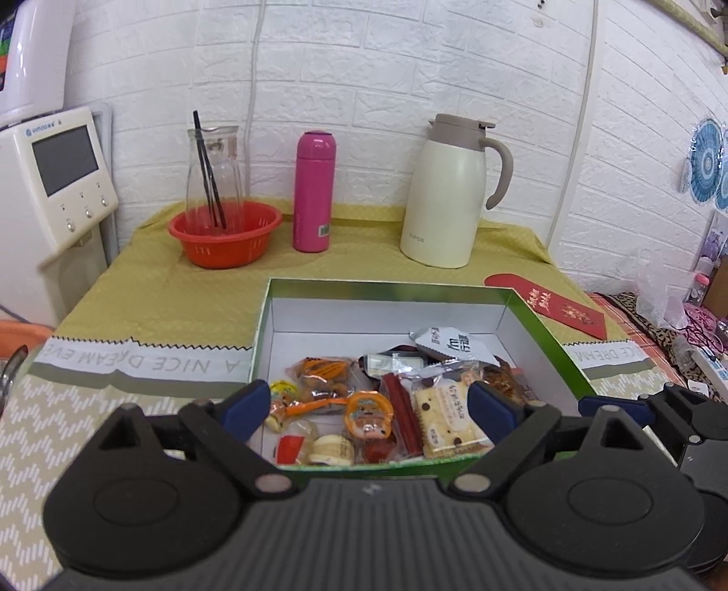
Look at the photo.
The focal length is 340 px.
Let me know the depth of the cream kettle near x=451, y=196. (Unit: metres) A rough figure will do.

I'd estimate 0.51 metres.

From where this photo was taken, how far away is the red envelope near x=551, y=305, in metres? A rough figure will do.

I'd say 0.51 metres.

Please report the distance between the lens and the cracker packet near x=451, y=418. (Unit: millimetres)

Roughly 239 millimetres.

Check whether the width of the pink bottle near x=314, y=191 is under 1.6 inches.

no

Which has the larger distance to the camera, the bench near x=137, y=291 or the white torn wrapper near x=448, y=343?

My answer is the bench.

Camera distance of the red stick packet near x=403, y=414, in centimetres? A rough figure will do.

Close to 25 centimetres.

